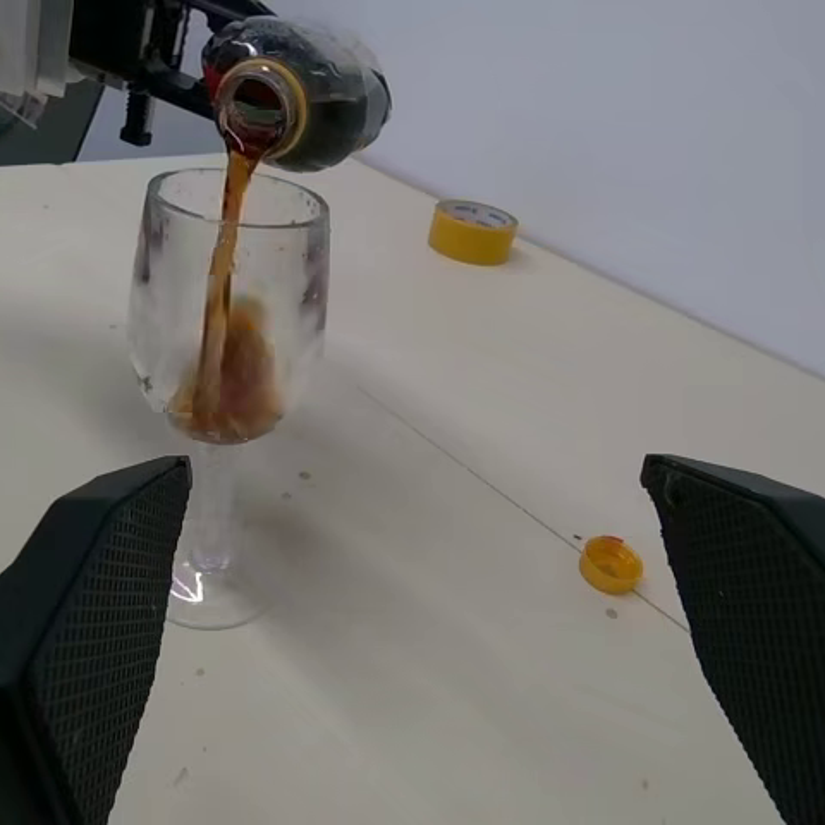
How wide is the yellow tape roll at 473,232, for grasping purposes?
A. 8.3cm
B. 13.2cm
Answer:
A. 8.3cm
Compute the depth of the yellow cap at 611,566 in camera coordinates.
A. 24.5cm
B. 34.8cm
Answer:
B. 34.8cm
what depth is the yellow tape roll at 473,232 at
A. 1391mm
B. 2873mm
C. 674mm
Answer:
C. 674mm
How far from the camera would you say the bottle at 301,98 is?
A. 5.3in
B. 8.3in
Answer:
B. 8.3in
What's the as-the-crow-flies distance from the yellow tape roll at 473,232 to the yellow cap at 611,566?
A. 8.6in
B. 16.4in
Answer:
B. 16.4in
